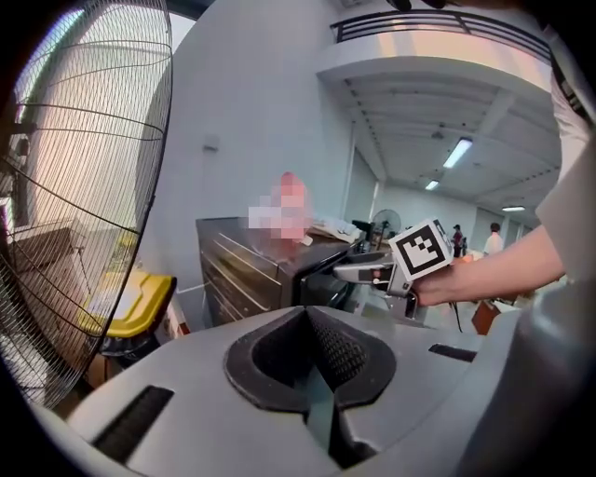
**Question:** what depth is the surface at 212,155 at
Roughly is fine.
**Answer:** 649 millimetres.

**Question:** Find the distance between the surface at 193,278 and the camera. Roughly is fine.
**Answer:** 721 millimetres.

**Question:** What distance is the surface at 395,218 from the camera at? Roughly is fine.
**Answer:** 3067 millimetres.

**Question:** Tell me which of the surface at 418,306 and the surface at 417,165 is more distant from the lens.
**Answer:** The surface at 417,165.

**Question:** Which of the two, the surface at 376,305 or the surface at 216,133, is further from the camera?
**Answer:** The surface at 376,305.

